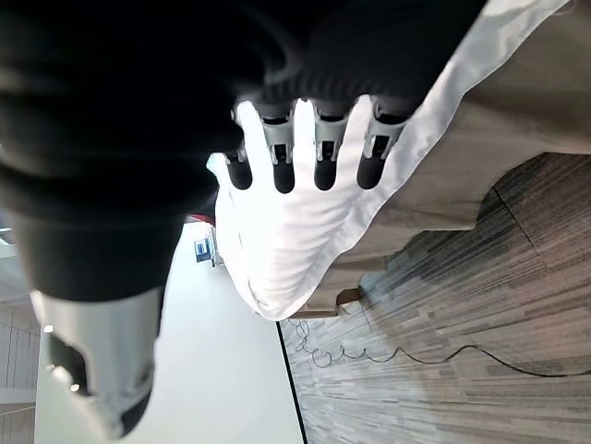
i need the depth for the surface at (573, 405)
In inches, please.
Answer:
23.2in
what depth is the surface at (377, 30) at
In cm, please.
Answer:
6.4cm
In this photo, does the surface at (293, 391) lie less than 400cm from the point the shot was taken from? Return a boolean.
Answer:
true
